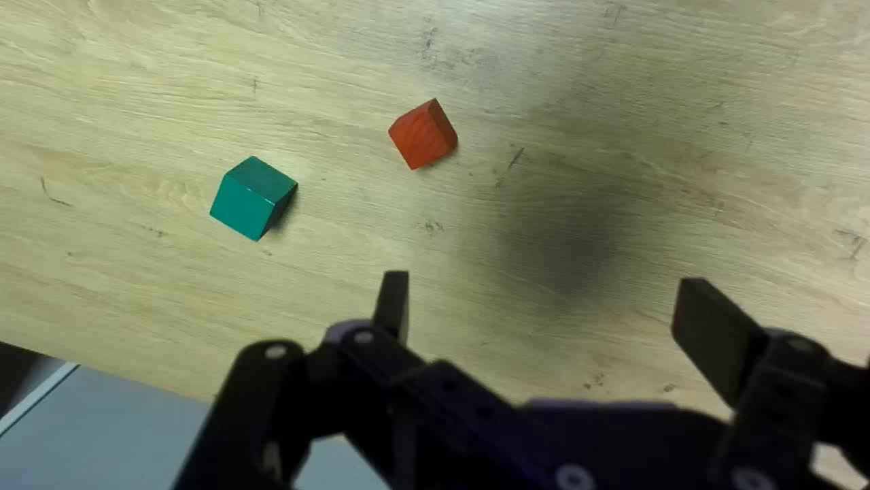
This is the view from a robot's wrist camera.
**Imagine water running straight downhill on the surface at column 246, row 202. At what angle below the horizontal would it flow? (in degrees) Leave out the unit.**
2

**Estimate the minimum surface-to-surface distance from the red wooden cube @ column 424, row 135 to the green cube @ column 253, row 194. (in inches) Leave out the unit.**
4.7

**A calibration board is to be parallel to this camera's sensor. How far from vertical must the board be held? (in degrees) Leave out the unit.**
59

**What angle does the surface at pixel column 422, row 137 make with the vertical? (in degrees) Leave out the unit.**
83

